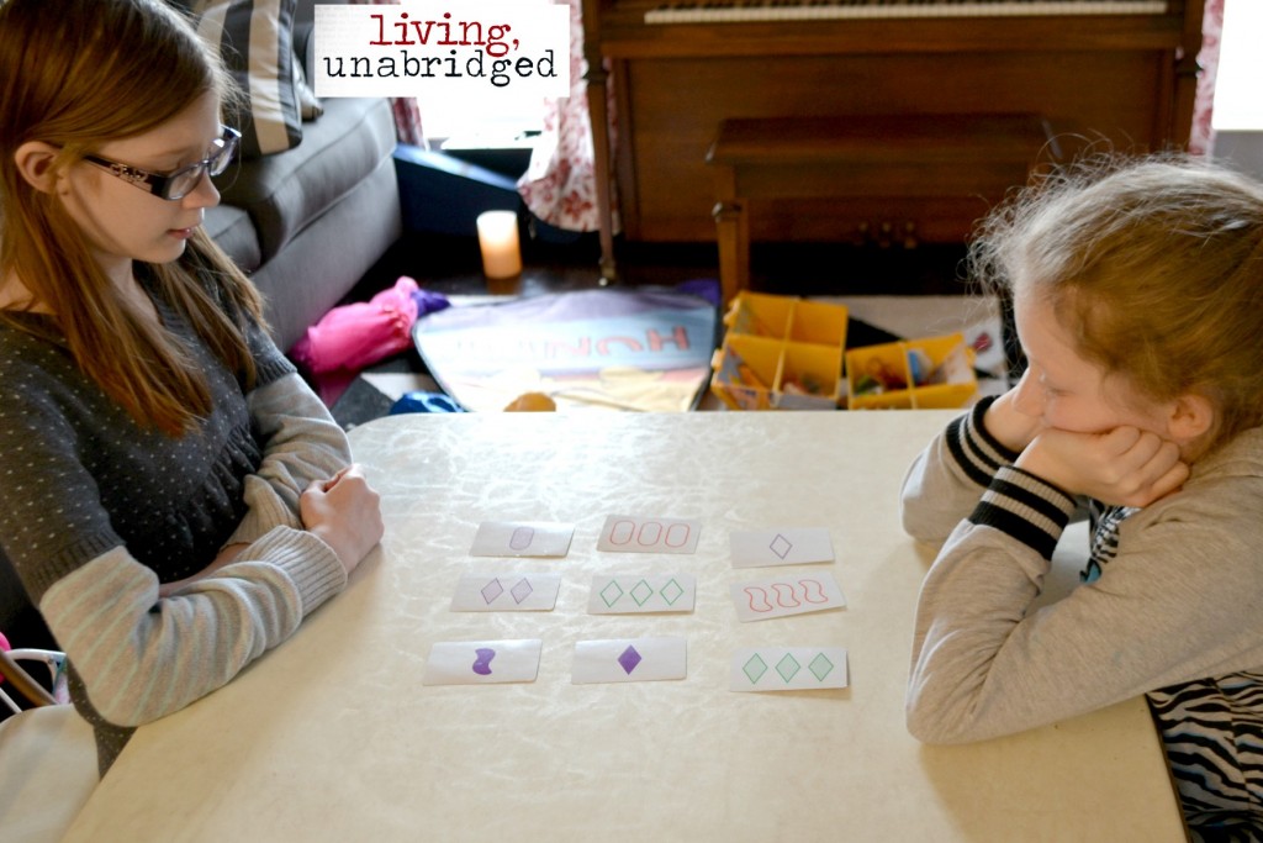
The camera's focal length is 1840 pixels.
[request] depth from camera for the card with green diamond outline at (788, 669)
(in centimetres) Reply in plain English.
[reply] Close to 146 centimetres.
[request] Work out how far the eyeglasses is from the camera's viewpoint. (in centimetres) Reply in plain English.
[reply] About 155 centimetres from the camera.
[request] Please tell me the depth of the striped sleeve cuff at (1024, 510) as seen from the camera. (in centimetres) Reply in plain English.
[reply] Approximately 145 centimetres.
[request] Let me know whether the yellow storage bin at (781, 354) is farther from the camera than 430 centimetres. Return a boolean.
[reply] False
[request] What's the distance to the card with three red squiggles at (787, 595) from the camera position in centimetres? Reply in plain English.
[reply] Close to 155 centimetres.
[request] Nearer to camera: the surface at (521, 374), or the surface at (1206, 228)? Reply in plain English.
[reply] The surface at (1206, 228) is in front.
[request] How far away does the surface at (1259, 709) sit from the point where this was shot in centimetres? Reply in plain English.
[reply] The depth is 139 centimetres.
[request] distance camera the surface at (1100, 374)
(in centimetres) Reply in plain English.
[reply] The camera is 141 centimetres from the surface at (1100, 374).
